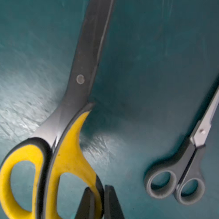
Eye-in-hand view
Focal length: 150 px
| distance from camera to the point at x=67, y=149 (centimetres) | 8.0 |
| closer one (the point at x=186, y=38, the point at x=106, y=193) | point at x=106, y=193 |
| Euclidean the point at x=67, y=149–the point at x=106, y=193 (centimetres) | 3.1 |
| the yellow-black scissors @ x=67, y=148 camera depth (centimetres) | 8.0 |
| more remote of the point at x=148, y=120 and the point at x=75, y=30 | point at x=148, y=120 |
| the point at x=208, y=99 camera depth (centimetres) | 14.9 |
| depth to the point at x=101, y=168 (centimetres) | 14.7 |
